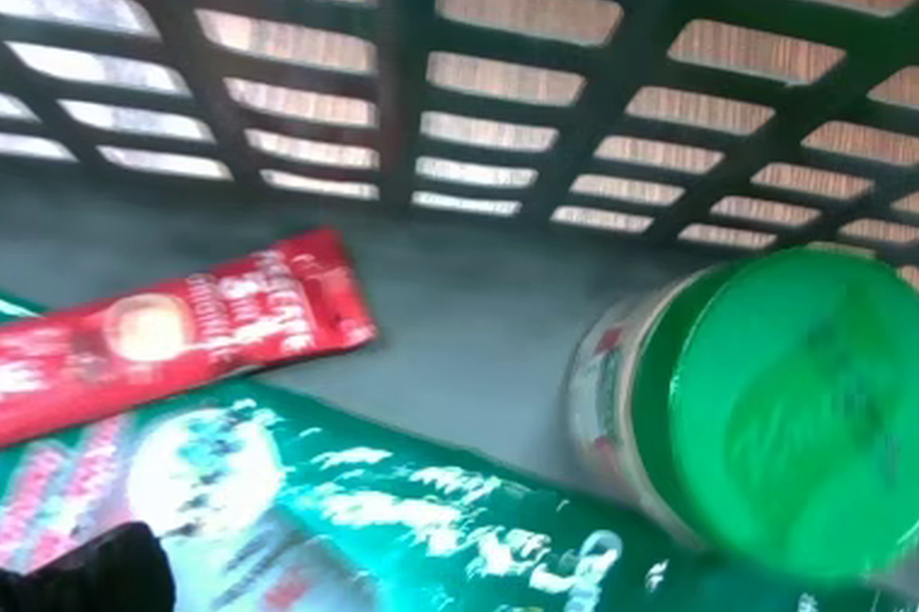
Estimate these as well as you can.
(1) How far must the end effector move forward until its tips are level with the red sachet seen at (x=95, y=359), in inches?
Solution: About 3.7 inches
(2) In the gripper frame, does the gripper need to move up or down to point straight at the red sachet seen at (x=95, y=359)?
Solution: Down
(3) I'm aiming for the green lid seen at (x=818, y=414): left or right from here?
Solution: Right
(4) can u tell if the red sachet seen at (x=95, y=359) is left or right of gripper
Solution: Left
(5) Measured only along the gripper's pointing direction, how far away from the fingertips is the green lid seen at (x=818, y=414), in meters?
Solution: About 0.054 meters
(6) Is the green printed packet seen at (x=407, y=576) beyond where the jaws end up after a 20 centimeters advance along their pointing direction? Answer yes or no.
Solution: No
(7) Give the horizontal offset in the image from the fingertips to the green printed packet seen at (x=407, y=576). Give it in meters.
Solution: Left by 0.044 meters
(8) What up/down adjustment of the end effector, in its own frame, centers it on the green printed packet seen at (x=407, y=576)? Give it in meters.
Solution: Down by 0.085 meters
